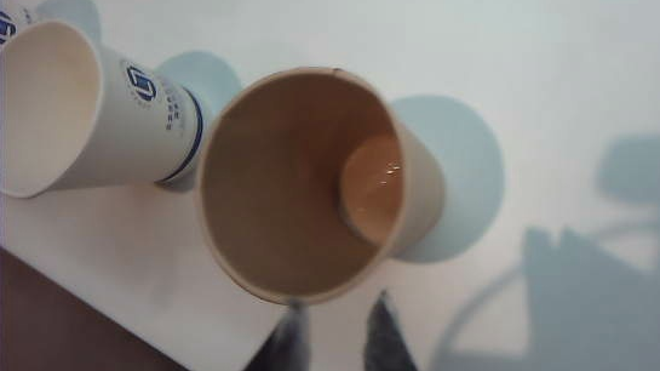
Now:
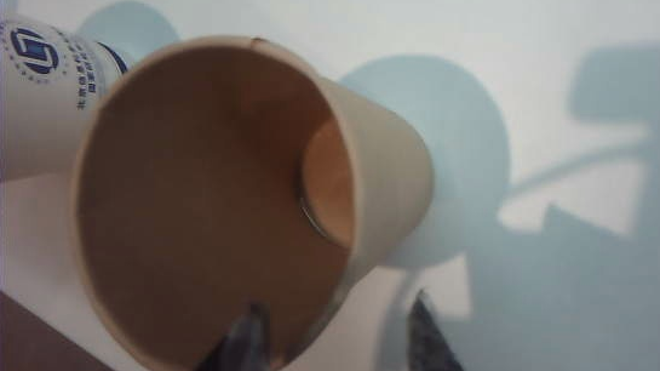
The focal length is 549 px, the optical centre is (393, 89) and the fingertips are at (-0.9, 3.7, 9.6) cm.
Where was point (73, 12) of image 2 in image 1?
[151, 58]
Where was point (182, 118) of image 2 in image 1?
[269, 128]
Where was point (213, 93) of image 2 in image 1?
[292, 111]
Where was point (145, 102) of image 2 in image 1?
[250, 113]
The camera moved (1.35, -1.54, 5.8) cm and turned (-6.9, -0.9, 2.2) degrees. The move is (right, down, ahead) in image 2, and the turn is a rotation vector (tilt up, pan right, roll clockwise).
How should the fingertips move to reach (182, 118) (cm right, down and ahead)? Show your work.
In image 1: (269, 128)
Lens distortion: small
Without the rotation = (269, 128) rotated by (6.9, 0.9, -2.2) degrees = (279, 66)
Parallax in x = 279 - 182 = 97 px
Pixels from centre = 279 - 393 = -114 px
Depth = (focal length · move right - pixels from centre · move ahead) / parallax = (549 · 1.35 - (-114) · 5.8) / 97 = (741.15 - (-661.2)) / 97 = 1402.35 / 97 = 14.5 cm
Right of the camera = (x - centre x) · depth / focal length = (182 - 393) · 14.5 / 549 = -5.6 cm
Down from the camera = (y - centre y) · depth / focal length = (118 - 89) · 14.5 / 549 = 0.8 cm
From the fingertips = (right, down, depth) - fingertips = (-5.6, 0.8, 14.5) - (-0.9, 3.7, 9.6) = (-4.7, -2.9, 4.9) cm
Between the fingers? no
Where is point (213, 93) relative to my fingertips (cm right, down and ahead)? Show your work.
In image 1: (292, 111)
Lens distortion: small
Without the rotation = (292, 111) rotated by (6.9, 0.9, -2.2) degrees = (300, 49)
Parallax in x = 300 - 213 = 87 px
Pixels from centre = 300 - 393 = -93 px
Depth = (focal length · move right - pixels from centre · move ahead) / parallax = (549 · 1.35 - (-93) · 5.8) / 87 = (741.15 - (-539.4)) / 87 = 1280.55 / 87 = 14.7 cm
Right of the camera = (x - centre x) · depth / focal length = (213 - 393) · 14.7 / 549 = -4.8 cm
Down from the camera = (y - centre y) · depth / focal length = (93 - 89) · 14.7 / 549 = 0.1 cm
From the fingertips = (right, down, depth) - fingertips = (-4.8, 0.1, 14.7) - (-0.9, 3.7, 9.6) = (-3.9, -3.6, 5.1) cm
Between the fingers? no
